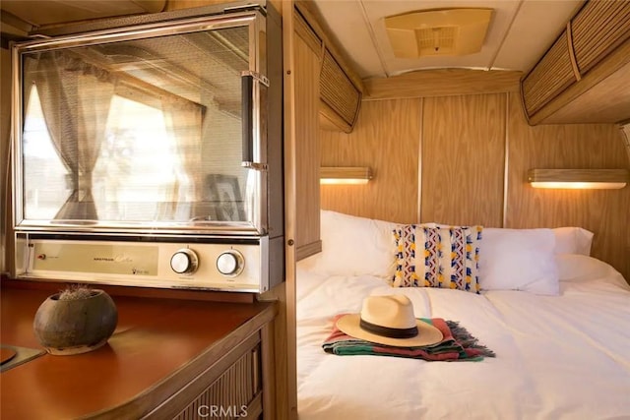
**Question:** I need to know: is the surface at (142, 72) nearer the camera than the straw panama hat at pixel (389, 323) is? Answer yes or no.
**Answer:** Yes.

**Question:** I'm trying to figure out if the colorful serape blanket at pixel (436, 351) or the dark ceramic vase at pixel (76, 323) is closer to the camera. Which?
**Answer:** The dark ceramic vase.

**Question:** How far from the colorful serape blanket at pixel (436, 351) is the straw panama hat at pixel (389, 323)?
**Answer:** 15.3 cm.

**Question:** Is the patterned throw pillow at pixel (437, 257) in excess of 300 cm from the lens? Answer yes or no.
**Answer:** No.

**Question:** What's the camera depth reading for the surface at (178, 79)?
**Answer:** 103.7 cm.

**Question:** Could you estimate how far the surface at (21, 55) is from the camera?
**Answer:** 110.2 cm.

